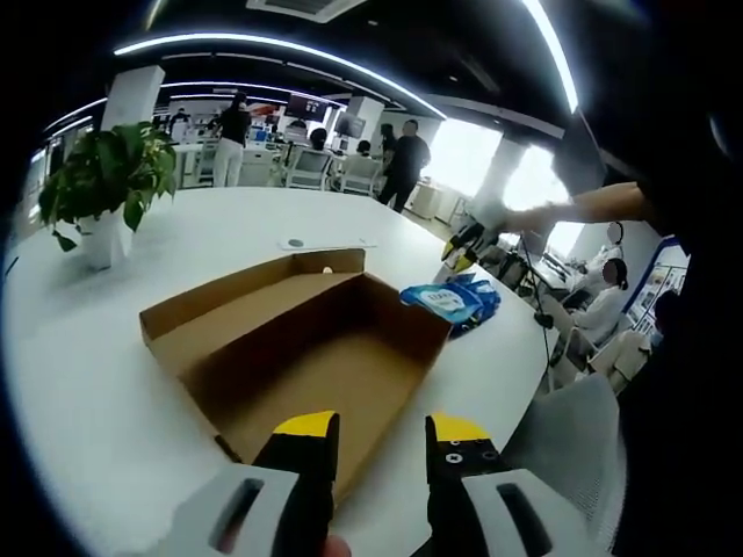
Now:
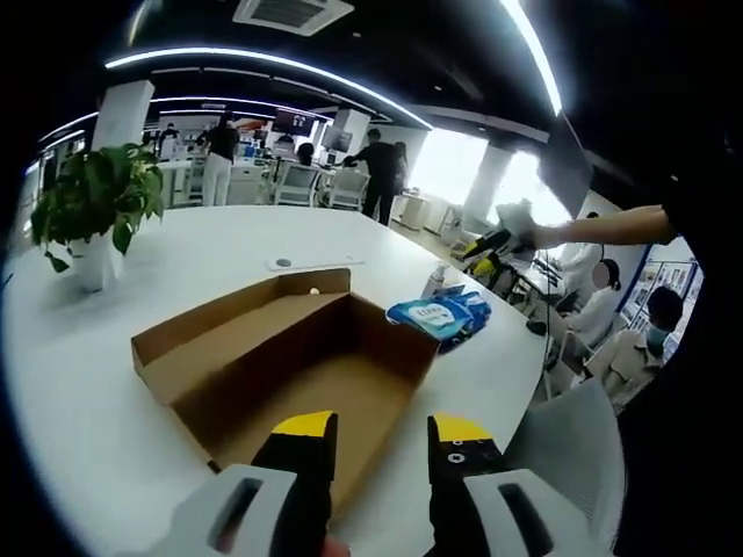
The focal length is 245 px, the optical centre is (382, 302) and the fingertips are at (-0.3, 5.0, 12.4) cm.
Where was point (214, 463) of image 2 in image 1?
[221, 438]
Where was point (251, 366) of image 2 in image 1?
[262, 340]
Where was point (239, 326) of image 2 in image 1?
[251, 302]
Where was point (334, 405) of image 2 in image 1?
[344, 386]
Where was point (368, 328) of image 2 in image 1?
[382, 308]
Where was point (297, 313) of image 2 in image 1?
[310, 291]
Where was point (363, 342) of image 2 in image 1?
[378, 320]
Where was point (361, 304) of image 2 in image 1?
[375, 284]
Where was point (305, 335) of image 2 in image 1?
[319, 312]
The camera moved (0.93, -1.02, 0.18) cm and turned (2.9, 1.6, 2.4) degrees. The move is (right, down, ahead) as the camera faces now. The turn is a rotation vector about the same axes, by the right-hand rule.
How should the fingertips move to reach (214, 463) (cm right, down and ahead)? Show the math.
Match in image 1: (221, 438)
Lens distortion: too large to triangulate
Depth by eye ≈ 11.4 cm
Right of the camera ≈ -12.0 cm
Down from the camera ≈ 11.5 cm
From the fingertips = (right, down, depth) - fingertips = (-12.0, 11.5, 11.4) - (-0.3, 5.0, 12.4) = (-11.7, 6.5, -1.0) cm
Is that point where the fingertips would close? no
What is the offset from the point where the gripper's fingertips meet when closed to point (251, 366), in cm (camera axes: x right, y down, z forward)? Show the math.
Match in image 1: (262, 340)
Lens distortion: too large to triangulate
Depth by eye ≈ 23.2 cm
Right of the camera ≈ -14.3 cm
Down from the camera ≈ 6.9 cm
From the fingertips = (right, down, depth) - fingertips = (-14.3, 6.9, 23.2) - (-0.3, 5.0, 12.4) = (-14.0, 1.9, 10.8) cm
Is that point where the fingertips would close? no
